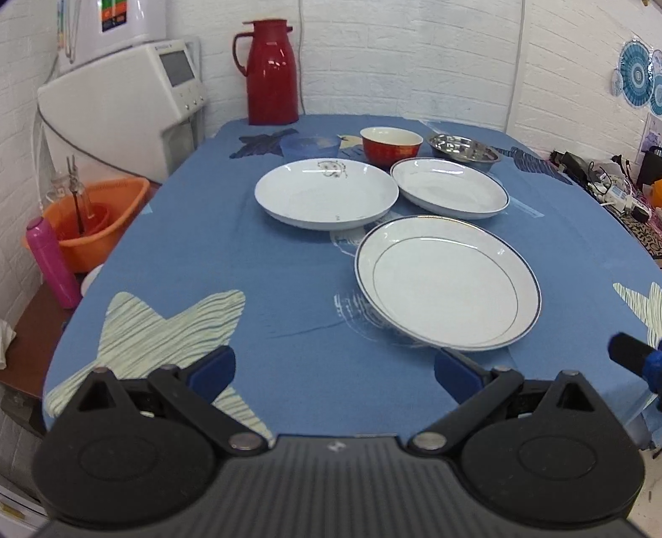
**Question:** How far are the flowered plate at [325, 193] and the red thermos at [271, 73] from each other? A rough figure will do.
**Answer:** 48 cm.

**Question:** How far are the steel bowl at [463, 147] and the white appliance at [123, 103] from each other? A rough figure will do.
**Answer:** 77 cm.

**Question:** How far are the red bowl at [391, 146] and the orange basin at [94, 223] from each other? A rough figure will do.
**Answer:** 71 cm.

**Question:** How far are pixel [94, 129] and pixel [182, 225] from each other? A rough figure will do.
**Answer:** 55 cm.

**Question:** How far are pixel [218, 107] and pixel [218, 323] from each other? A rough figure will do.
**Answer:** 81 cm.

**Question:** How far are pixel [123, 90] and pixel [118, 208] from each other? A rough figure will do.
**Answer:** 32 cm.

